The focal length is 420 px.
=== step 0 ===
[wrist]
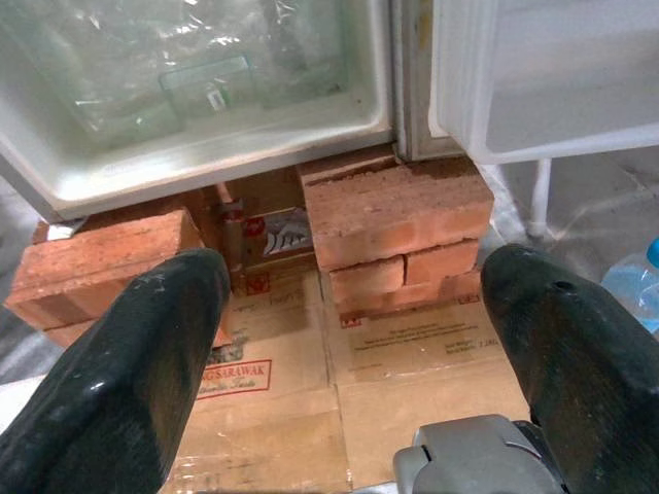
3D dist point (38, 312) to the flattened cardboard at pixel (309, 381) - 14 inches
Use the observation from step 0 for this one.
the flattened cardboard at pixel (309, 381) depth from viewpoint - 23 inches
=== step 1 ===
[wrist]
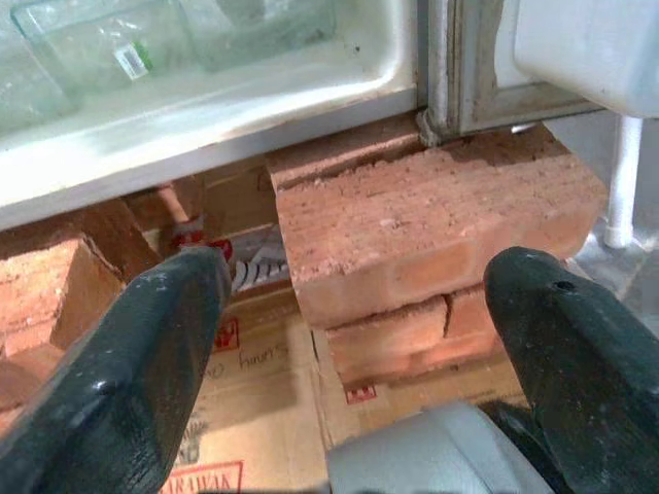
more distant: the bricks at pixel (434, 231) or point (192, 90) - point (192, 90)
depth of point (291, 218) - 12 inches
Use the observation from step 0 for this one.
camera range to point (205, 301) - 3 inches
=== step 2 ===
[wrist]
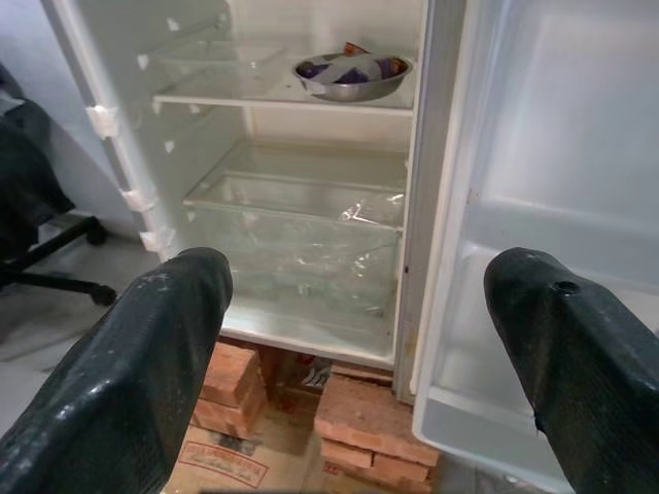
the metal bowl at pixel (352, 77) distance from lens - 22 inches
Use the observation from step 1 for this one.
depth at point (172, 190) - 22 inches
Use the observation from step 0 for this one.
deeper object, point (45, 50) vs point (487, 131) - point (45, 50)
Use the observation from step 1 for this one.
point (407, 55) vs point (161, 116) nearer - point (407, 55)
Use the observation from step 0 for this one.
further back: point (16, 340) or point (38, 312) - point (16, 340)
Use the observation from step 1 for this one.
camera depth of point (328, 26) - 13 inches
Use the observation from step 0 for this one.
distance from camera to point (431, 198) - 19 inches
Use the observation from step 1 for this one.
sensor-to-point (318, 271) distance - 10 inches
